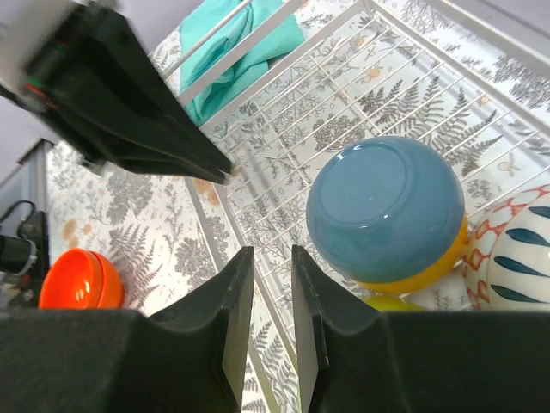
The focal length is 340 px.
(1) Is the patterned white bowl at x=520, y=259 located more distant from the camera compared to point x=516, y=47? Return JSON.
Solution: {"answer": false}
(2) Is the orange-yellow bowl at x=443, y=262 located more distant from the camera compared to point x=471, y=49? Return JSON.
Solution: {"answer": false}
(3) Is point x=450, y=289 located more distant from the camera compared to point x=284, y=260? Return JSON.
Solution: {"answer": false}
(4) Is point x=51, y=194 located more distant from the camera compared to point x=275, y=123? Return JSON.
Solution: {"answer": true}
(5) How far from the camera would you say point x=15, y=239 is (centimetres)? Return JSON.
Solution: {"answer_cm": 58.7}
